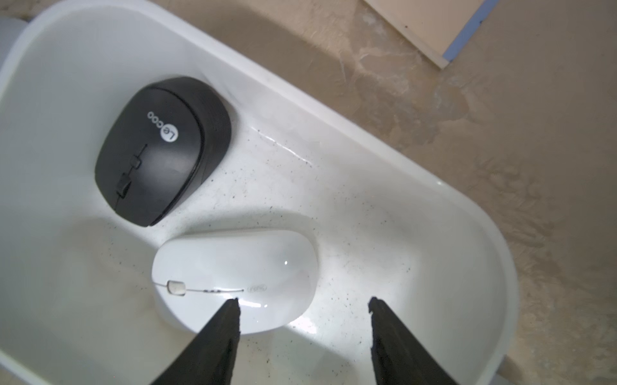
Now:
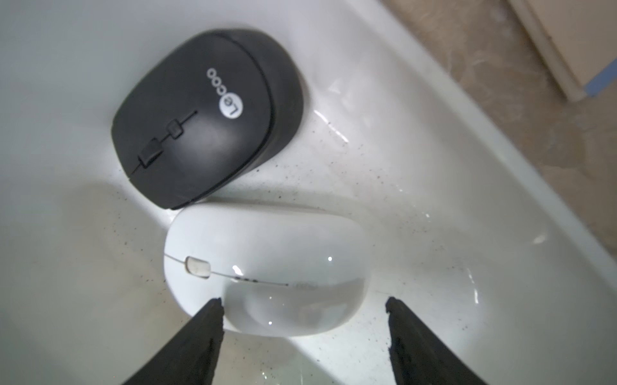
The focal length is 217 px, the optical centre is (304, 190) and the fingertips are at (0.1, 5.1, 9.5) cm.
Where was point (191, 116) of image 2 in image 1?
[144, 149]
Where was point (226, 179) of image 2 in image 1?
[181, 189]
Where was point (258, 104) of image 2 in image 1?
[189, 127]
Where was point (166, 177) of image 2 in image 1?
[139, 200]
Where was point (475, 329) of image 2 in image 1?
[416, 269]
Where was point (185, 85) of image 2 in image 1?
[135, 127]
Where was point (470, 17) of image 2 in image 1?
[348, 26]
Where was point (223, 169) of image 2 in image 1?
[177, 182]
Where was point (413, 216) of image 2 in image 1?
[342, 187]
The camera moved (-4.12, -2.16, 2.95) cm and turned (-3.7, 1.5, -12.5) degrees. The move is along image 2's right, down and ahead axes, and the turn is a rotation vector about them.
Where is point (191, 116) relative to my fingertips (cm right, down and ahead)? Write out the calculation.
Match in image 1: (144, 149)
Lens distortion: small
Without the rotation = (144, 149) rotated by (3.7, -1.5, 12.5) degrees = (147, 98)
Parallax in x = 147 - 191 = -44 px
Pixels from centre = 147 - 304 = -157 px
Depth = (focal length * move right - pixels from centre * move ahead) / parallax = (217 * (-4.12) - (-157) * 2.95) / (-44) = (-894.04 - (-463.15)) / (-44) = -430.89 / (-44) = 9.8 cm
Right of the camera ~ -5.1 cm
Down from the camera ~ -3.1 cm
Offset = (right, down, depth) - fingertips = (-5.1, -3.1, 9.8) - (0.1, 5.1, 9.5) = (-5.2, -8.2, 0.3) cm
Between the fingers? no
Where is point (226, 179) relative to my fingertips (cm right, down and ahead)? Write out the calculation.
Match in image 1: (181, 189)
Lens distortion: small
Without the rotation = (181, 189) rotated by (3.7, -1.5, 12.5) degrees = (177, 147)
Parallax in x = 177 - 226 = -49 px
Pixels from centre = 177 - 304 = -127 px
Depth = (focal length * move right - pixels from centre * move ahead) / parallax = (217 * (-4.12) - (-127) * 2.95) / (-49) = (-894.04 - (-374.65)) / (-49) = -519.39 / (-49) = 10.6 cm
Right of the camera = (x - centre x) * depth / focal length = (226 - 304) * 10.6 / 217 = -3.8 cm
Down from the camera = (y - centre y) * depth / focal length = (179 - 190) * 10.6 / 217 = -0.5 cm
Offset = (right, down, depth) - fingertips = (-3.8, -0.5, 10.6) - (0.1, 5.1, 9.5) = (-3.9, -5.6, 1.1) cm
Between the fingers? no
